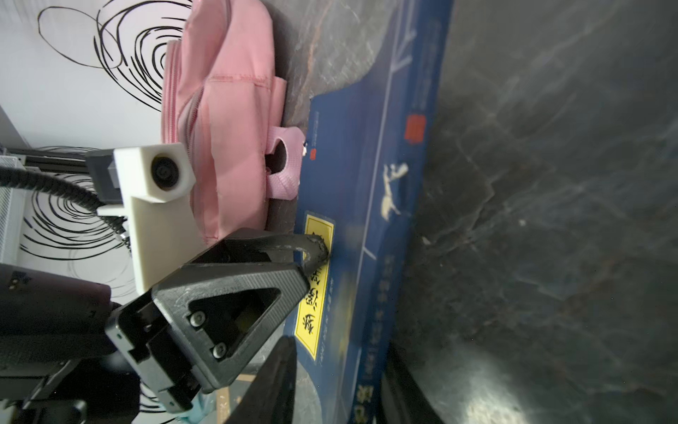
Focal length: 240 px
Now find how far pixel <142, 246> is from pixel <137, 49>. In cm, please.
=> The distance is about 56.5 centimetres.
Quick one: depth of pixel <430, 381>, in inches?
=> Close to 4.2 inches.
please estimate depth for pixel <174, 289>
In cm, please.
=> Somewhere near 12.1 centimetres.
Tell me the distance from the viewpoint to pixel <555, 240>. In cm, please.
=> 7.5 centimetres from the camera.
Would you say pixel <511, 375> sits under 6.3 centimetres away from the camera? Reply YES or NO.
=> NO.
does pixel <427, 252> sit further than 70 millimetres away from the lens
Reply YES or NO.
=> YES.
